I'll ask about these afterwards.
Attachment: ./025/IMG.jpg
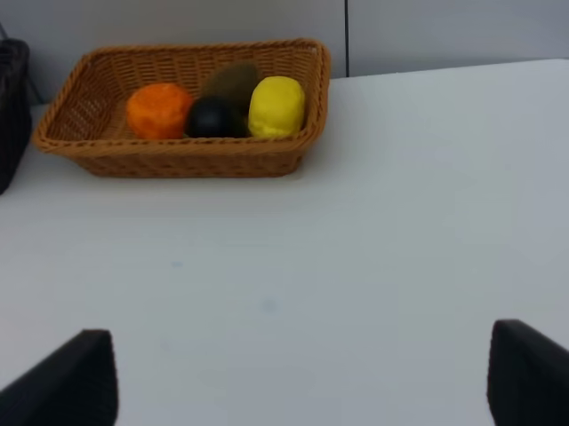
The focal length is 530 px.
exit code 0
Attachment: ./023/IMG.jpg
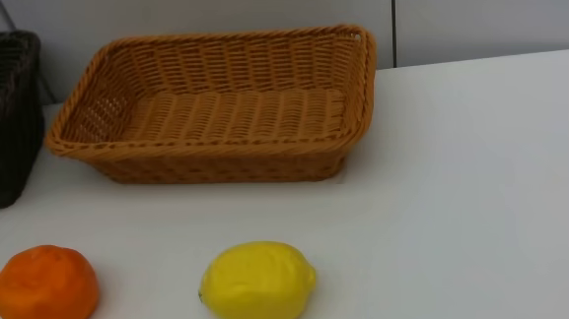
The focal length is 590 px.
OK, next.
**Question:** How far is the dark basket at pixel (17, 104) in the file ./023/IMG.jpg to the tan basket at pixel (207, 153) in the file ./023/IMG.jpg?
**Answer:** 21.4 centimeters.

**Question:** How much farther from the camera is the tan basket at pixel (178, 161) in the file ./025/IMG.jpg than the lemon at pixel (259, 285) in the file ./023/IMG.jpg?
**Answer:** 11.5 centimeters.

